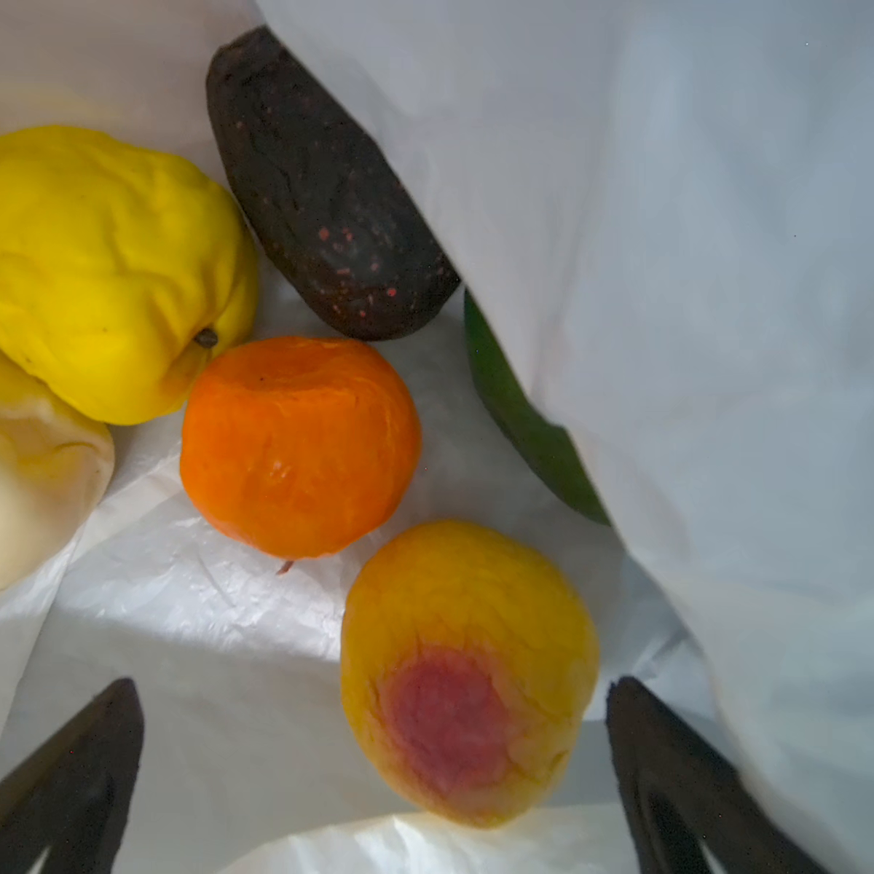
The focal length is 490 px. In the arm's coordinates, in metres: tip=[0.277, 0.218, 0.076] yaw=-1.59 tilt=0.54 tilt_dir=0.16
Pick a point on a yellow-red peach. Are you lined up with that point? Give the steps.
Yellow-red peach: pixel (470, 673)
Spot straight below the gripper: (384, 678)
Offset right in the picture ≈ 0.019 m
Offset up in the picture ≈ 0.003 m
Picture right, in the arm's axes = (cos(yaw), sin(yaw)) = (cos(-1.59), sin(-1.59)) = (-0.019, -1.000)
Picture up, in the arm's axes = (-sin(yaw), cos(yaw)) = (1.000, -0.019)
Move = offset right × picture right + offset up × picture up = 0.019 × (-0.019, -1.000) + 0.003 × (1.000, -0.019) = (0.003, -0.019) m
Target = tip + move = (0.277, 0.218) + (0.003, -0.019) = (0.280, 0.199) m
Distance to move = √(0.003² + (-0.019)²) = 0.019 m
Lined up (within 0.02 m)? 0.019 < 0.02, so yes
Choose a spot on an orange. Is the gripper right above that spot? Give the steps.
Orange: pixel (301, 446)
Spot straight below the gripper: (384, 678)
Offset right in the picture ≈ -0.019 m
Offset up in the picture ≈ 0.048 m
Picture right, in the arm's axes = (cos(yaw), sin(yaw)) = (cos(-1.59), sin(-1.59)) = (-0.019, -1.000)
Picture up, in the arm's axes = (-sin(yaw), cos(yaw)) = (1.000, -0.019)
Move = offset right × picture right + offset up × picture up = -0.019 × (-0.019, -1.000) + 0.048 × (1.000, -0.019) = (0.048, 0.018) m
Target = tip + move = (0.277, 0.218) + (0.048, 0.018) = (0.325, 0.236) m
Distance to move = √(0.048² + 0.018²) = 0.051 m
Lined up (within 0.02 m)? 0.051 ≥ 0.02, so no
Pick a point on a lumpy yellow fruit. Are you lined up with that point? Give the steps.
Lumpy yellow fruit: pixel (90, 272)
Spot straight below the gripper: (384, 678)
Offset right in the picture ≈ -0.066 m
Offset up in the picture ≈ 0.083 m
Picture right, in the arm's axes = (cos(yaw), sin(yaw)) = (cos(-1.59), sin(-1.59)) = (-0.019, -1.000)
Picture up, in the arm's axes = (-sin(yaw), cos(yaw)) = (1.000, -0.019)
Move = offset right × picture right + offset up × picture up = -0.066 × (-0.019, -1.000) + 0.083 × (1.000, -0.019) = (0.084, 0.064) m
Target = tip + move = (0.277, 0.218) + (0.084, 0.064) = (0.361, 0.282) m
Distance to move = √(0.084² + 0.064²) = 0.106 m
Lined up (within 0.02 m)? 0.106 ≥ 0.02, so no
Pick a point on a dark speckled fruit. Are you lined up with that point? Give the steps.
Dark speckled fruit: pixel (325, 189)
Spot straight below the gripper: (384, 678)
Offset right in the picture ≈ -0.014 m
Offset up in the picture ≈ 0.103 m
Picture right, in the arm's axes = (cos(yaw), sin(yaw)) = (cos(-1.59), sin(-1.59)) = (-0.019, -1.000)
Picture up, in the arm's axes = (-sin(yaw), cos(yaw)) = (1.000, -0.019)
Move = offset right × picture right + offset up × picture up = -0.014 × (-0.019, -1.000) + 0.103 × (1.000, -0.019) = (0.103, 0.012) m
Target = tip + move = (0.277, 0.218) + (0.103, 0.012) = (0.380, 0.230) m
Distance to move = √(0.103² + 0.012²) = 0.104 m
Lined up (within 0.02 m)? 0.104 ≥ 0.02, so no
